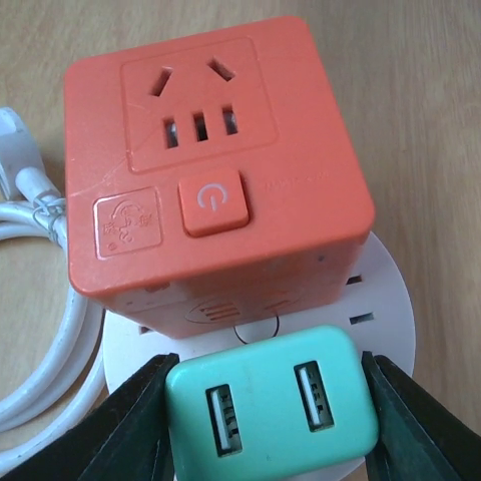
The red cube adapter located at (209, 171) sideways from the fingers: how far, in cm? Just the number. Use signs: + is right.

-1.2

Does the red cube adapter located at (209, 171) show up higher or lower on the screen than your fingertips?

Higher.

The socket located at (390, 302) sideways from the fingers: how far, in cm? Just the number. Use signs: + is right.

3.8

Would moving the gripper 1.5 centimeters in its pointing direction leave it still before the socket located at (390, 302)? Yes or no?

Yes.

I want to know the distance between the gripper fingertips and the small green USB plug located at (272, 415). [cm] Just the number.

2.1

